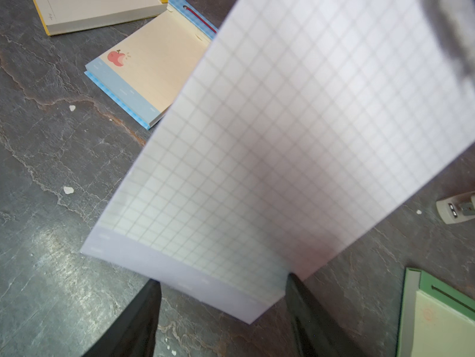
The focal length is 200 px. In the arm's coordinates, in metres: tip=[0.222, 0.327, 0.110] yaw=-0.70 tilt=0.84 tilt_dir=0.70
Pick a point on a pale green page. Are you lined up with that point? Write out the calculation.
Pale green page: pixel (447, 335)
Where the gripper would land if lowered straight down: (202, 272)
Error right in the picture ≈ 0.248 m
Error up in the picture ≈ -0.054 m
Picture right, in the arm's axes = (cos(yaw), sin(yaw)) = (cos(-0.70), sin(-0.70)) = (0.765, -0.644)
Picture up, in the arm's axes = (-sin(yaw), cos(yaw)) = (0.644, 0.765)
Move = error right × picture right + error up × picture up = 0.248 × (0.765, -0.644) + (-0.054) × (0.644, 0.765) = (0.155, -0.201) m
New position = tip + move = (0.222, 0.327) + (0.155, -0.201) = (0.377, 0.126) m
Distance to move = √(0.155² + (-0.201)²) = 0.254 m
Lined up (within 0.02 m)? 0.254 ≥ 0.02, so no
